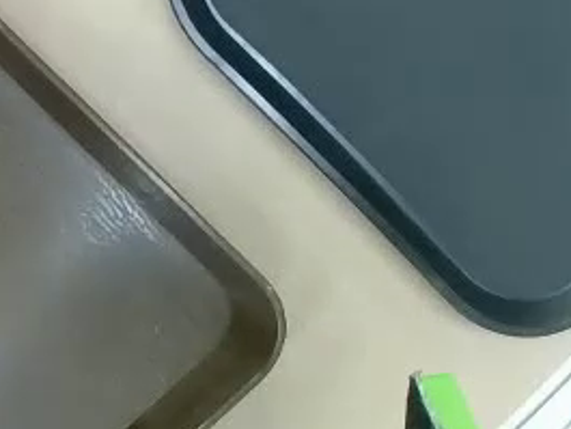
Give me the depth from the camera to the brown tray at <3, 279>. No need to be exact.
approximately 337 millimeters

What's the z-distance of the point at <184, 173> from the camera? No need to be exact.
approximately 339 millimeters

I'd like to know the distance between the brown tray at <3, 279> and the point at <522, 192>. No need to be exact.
approximately 239 millimeters

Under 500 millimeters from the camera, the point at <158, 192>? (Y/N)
Y

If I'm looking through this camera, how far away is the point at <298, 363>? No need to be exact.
approximately 354 millimeters

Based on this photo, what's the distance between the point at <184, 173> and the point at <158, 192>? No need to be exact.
approximately 14 millimeters

